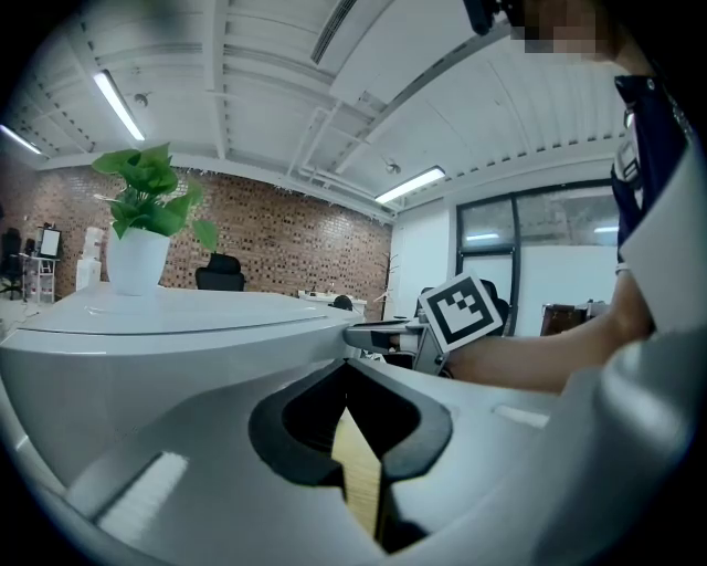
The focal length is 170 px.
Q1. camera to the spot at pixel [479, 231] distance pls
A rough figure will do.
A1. 85 in

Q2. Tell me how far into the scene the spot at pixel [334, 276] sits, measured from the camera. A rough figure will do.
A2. 114 in

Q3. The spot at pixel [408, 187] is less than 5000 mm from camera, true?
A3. yep

